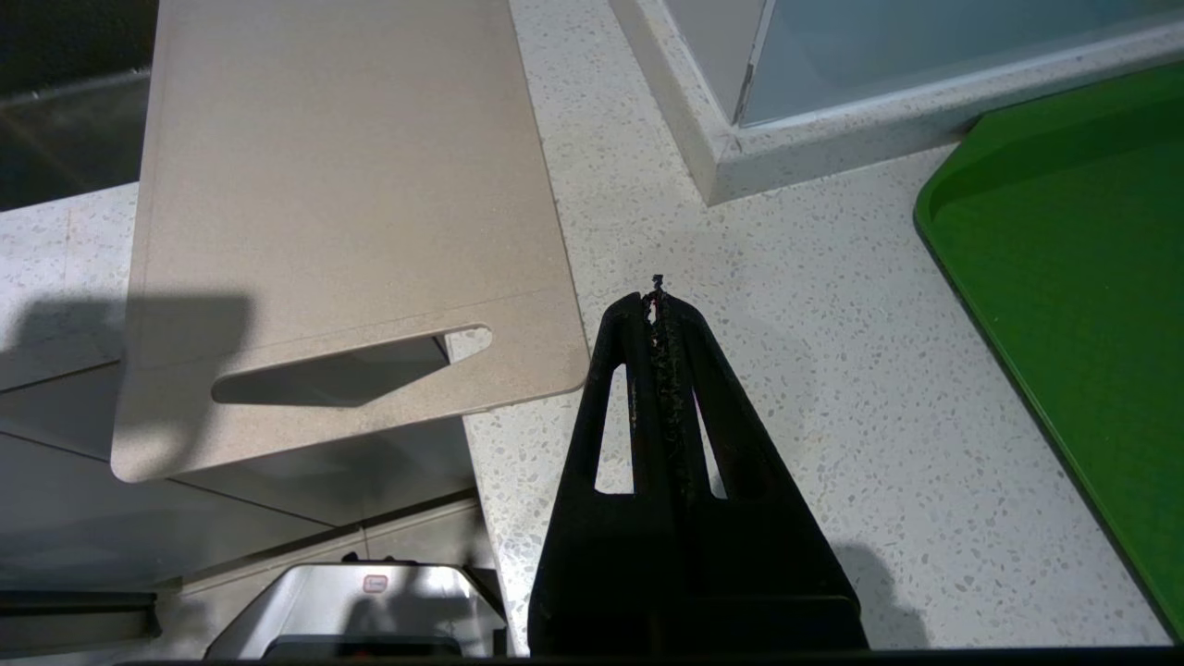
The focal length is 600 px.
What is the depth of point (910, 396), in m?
0.296
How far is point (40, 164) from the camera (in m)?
0.666
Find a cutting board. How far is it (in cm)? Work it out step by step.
Pixel: (347, 223)
Edges: (134, 245), (543, 159)
Size in pixels = √((543 - 134)² + (245 - 159)²) = 418 px
Actual size ≈ 24.6 cm
Depth = focal length × actual size / size in pixels = 600 × 24.6 / 418 = 35.3 cm
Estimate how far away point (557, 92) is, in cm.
40.0
